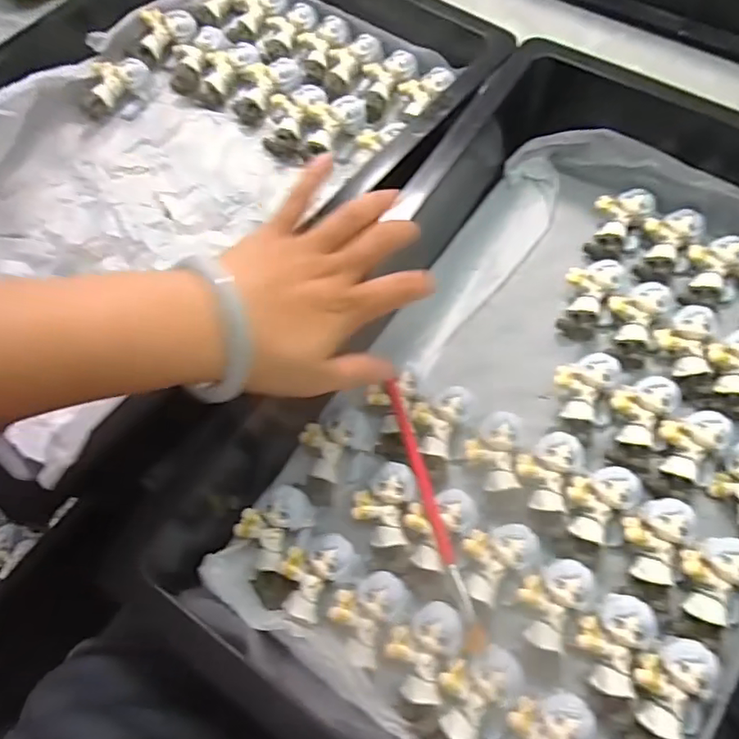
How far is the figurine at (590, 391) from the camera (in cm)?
36.3
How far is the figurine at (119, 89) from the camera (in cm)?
45.1
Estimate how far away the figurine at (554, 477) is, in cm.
33.9
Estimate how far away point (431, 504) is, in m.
0.320
